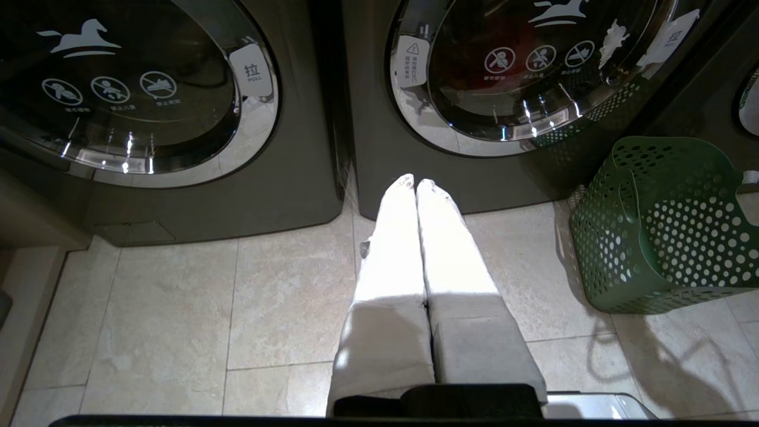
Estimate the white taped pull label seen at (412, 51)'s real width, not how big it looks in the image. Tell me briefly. Approximately 5.4 cm.
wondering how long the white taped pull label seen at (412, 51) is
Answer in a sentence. I'd guess 8.7 cm.
